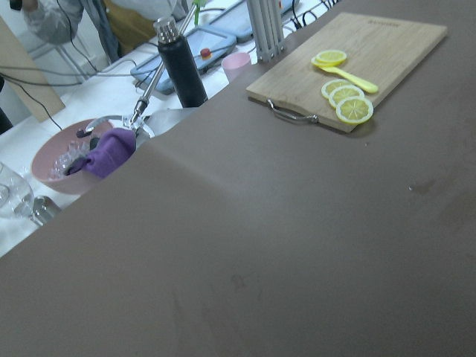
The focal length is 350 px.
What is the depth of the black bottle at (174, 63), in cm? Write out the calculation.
Physical size ≈ 6.8 cm
Edge pixels: (165, 67), (192, 57)
Size in pixels = sqrt((192 - 165)^2 + (67 - 57)^2) = 29 px
Depth = focal length * physical size / size in pixels = 350 * 6.8 / 29 = 82.1 cm
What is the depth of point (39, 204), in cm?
71.6
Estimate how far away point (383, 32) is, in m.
0.705
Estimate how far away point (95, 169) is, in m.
0.682
